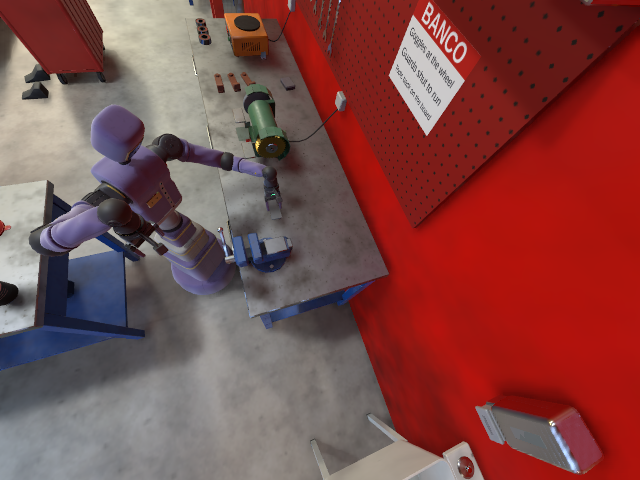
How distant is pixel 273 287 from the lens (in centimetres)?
110.6

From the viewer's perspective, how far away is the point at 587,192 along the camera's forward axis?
480 millimetres

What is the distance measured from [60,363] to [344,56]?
245.1 cm

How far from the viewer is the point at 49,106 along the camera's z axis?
2363mm

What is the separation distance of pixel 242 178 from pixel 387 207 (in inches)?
30.02

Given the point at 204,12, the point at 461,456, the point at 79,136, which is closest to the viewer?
the point at 461,456

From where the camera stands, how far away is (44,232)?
0.589m

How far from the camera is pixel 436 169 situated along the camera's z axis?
798 millimetres

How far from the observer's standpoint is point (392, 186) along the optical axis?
1046 millimetres

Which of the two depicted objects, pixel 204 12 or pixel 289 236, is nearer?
pixel 289 236

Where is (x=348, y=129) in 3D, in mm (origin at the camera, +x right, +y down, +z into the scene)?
(154, -596, 1341)

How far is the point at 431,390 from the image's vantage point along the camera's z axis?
1.162m

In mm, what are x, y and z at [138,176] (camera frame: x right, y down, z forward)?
(-623, -218, 853)

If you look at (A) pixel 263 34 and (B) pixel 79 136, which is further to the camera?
(B) pixel 79 136

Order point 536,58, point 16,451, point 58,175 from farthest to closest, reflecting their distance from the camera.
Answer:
point 58,175, point 16,451, point 536,58

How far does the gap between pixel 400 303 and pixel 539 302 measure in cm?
67.0

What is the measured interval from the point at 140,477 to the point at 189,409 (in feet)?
1.239

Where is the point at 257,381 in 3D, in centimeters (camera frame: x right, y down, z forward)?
(-42.8, 96.9, 170.2)

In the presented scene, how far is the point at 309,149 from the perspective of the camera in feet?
4.824

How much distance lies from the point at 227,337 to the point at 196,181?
4.610 ft

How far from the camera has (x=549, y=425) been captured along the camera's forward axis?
565 mm

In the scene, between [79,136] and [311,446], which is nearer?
[311,446]

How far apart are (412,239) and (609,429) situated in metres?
0.688
